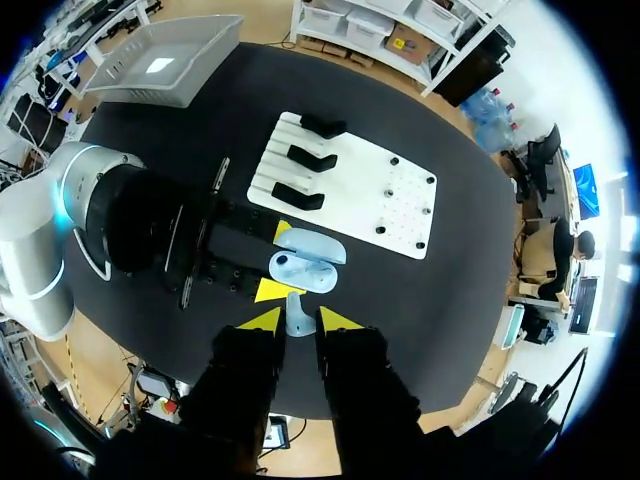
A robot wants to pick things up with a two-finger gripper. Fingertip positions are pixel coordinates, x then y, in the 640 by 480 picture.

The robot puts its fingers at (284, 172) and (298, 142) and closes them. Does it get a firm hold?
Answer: Yes

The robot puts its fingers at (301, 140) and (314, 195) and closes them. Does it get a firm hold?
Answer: No

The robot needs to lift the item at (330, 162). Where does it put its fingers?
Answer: [[305, 175], [313, 150]]

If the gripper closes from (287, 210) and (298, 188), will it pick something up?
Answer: Yes

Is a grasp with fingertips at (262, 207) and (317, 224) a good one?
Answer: No

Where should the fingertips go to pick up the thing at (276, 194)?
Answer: [[290, 214], [301, 185]]

